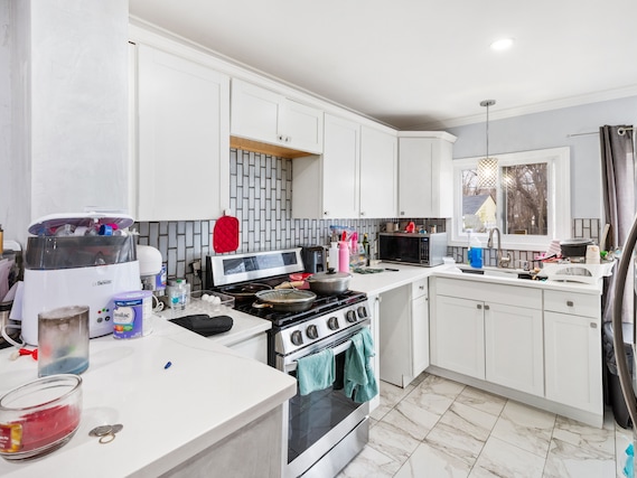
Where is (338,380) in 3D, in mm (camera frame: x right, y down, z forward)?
(114, 807, 1911)

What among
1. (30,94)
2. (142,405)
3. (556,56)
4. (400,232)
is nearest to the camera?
(142,405)

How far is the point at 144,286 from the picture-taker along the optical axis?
1590 millimetres

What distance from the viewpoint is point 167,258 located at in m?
1.92

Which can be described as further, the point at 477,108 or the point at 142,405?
the point at 477,108

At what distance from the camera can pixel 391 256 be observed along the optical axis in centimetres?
340

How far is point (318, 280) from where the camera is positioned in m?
1.96

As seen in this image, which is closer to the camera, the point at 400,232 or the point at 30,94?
the point at 30,94

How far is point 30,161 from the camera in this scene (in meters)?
1.07

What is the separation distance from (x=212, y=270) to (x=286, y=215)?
84 centimetres

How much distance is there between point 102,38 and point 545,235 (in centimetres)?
347

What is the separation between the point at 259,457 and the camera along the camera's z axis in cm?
78

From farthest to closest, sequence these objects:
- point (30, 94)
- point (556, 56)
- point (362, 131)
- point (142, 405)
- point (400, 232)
point (400, 232)
point (362, 131)
point (556, 56)
point (30, 94)
point (142, 405)

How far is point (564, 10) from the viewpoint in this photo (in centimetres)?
167

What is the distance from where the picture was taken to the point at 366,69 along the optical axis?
91.3 inches

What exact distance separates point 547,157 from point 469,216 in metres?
0.83

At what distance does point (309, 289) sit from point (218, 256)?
596 mm

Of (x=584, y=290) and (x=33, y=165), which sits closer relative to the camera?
(x=33, y=165)

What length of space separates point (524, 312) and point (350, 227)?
5.11 ft

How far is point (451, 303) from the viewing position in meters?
2.78

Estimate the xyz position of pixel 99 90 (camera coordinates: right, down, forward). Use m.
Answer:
(-0.81, -0.55, 1.20)

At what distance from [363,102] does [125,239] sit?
2.42 m

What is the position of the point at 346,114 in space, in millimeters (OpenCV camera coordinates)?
(219, -982, 2642)
